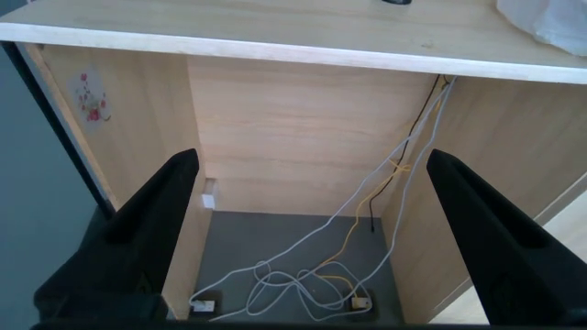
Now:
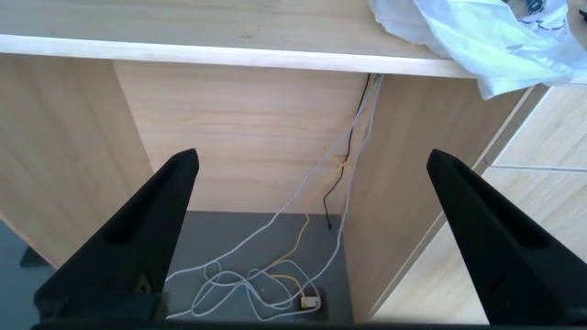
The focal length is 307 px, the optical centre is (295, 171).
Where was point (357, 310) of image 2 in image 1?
[409, 311]
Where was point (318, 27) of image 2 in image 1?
[485, 38]
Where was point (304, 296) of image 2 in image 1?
[356, 297]
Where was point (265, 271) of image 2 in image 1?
[314, 272]
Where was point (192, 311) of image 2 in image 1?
[246, 310]
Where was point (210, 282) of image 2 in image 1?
[261, 282]
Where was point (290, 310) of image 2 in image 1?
[341, 310]
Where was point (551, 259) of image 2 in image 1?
on the gripper
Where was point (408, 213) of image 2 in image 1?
hidden
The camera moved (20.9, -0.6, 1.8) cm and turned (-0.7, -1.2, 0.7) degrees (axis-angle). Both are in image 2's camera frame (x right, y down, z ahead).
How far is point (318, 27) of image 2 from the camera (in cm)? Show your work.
In image 1: (485, 38)
Lens distortion: small
Without the rotation = (485, 38) rotated by (0.7, 1.2, -0.7) degrees = (493, 29)
Parallax in x = 493 - 318 = 175 px
Pixels from centre = 493 - 295 = 198 px
Depth = (focal length · move right - pixels from centre · move ahead) / parallax = (307 · 20.9 - 198 · 1.8) / 175 = (6416.3 - 356.4) / 175 = 6059.9 / 175 = 34.6 cm
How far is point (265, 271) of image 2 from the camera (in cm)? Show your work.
In image 1: (314, 272)
Lens distortion: small
Without the rotation = (314, 272) rotated by (0.7, 1.2, -0.7) degrees = (322, 268)
Parallax in x = 322 - 265 = 57 px
Pixels from centre = 322 - 295 = 27 px
Depth = (focal length · move right - pixels from centre · move ahead) / parallax = (307 · 20.9 - 27 · 1.8) / 57 = (6416.3 - 48.6) / 57 = 6367.7 / 57 = 111.7 cm
